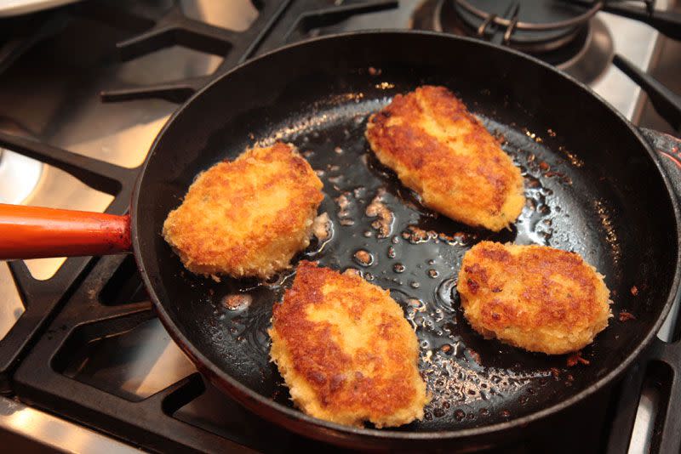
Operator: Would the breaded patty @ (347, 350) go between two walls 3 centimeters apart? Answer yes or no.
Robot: no
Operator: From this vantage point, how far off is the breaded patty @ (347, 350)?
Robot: I'd say 444 millimeters.
